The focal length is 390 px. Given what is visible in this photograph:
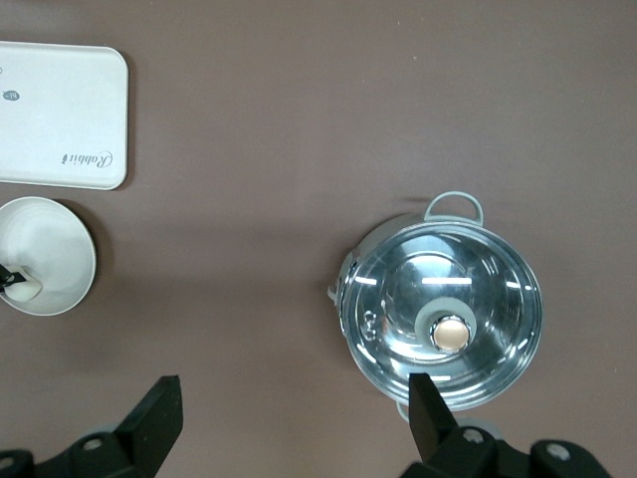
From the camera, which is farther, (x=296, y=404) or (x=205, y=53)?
(x=296, y=404)

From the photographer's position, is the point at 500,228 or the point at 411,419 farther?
the point at 500,228

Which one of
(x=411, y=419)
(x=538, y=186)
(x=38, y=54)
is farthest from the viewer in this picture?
(x=38, y=54)

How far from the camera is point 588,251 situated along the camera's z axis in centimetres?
57.4

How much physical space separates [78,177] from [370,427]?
63.7 cm

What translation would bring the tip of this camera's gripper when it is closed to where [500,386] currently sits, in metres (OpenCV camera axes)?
(0.236, 0.124, 0.316)

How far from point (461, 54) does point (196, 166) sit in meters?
0.434

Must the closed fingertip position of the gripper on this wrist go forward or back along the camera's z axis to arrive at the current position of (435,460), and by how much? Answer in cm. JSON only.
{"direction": "back", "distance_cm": 7.2}

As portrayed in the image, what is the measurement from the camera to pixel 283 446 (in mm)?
658

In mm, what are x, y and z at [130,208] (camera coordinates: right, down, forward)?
(-313, -53, 631)

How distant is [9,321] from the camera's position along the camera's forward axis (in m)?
0.676

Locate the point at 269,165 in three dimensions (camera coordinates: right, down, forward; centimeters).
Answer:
(-8.1, -11.7, 60.2)

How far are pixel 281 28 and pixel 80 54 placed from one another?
323 millimetres

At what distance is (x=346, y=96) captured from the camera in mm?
578

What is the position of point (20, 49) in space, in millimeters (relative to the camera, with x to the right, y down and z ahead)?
(-480, -306, 611)

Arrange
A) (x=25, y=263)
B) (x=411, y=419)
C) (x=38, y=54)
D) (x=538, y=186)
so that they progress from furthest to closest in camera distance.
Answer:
(x=25, y=263)
(x=38, y=54)
(x=538, y=186)
(x=411, y=419)

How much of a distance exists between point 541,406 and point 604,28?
1.869ft

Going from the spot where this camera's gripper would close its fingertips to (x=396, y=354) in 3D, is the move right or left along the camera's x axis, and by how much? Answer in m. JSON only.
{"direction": "right", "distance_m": 0.118}

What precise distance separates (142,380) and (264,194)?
0.391m

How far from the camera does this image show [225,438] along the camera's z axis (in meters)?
0.666

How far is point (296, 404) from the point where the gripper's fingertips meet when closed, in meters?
0.530

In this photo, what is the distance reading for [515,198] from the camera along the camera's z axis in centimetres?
57.5

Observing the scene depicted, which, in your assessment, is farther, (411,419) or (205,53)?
(205,53)

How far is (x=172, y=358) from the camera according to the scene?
25.83 inches

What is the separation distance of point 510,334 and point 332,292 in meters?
0.239

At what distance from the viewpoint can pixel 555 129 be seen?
558 millimetres

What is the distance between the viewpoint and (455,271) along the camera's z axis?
0.562 m
